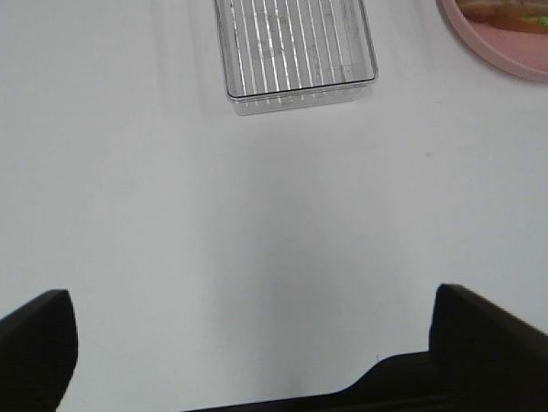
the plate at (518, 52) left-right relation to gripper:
right
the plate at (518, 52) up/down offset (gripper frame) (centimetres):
up 4.9
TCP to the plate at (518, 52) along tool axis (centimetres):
35.7
